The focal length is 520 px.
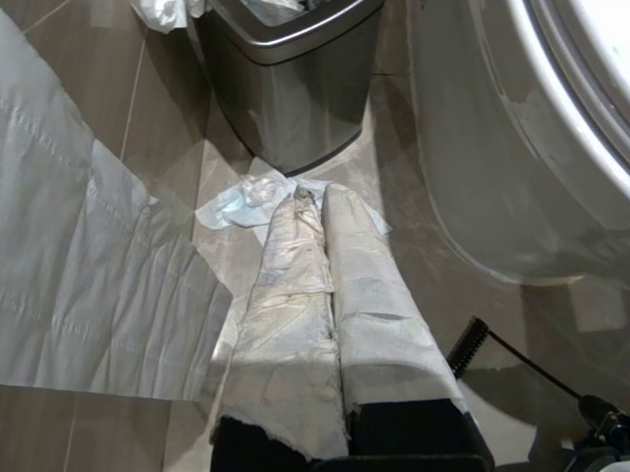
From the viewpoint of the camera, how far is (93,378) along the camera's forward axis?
235 millimetres

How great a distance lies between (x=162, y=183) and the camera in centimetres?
68.3

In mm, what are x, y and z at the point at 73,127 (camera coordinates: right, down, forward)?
(-89, -40, 182)

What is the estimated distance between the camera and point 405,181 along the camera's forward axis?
0.83 meters

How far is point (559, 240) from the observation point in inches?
19.72

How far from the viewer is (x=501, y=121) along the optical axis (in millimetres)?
474

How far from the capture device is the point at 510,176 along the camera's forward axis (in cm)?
50.9

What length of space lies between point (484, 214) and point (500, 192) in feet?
0.25

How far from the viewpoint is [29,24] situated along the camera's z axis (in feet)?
1.26

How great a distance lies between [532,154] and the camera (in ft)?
1.42

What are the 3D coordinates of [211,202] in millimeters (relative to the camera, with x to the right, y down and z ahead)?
(-165, -53, 813)

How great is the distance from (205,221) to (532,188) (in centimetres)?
49.5

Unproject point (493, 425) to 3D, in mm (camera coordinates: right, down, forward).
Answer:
(239, 256, 711)

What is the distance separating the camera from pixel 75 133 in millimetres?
184

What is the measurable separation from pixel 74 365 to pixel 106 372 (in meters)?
0.04

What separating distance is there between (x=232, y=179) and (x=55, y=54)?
16.40 inches
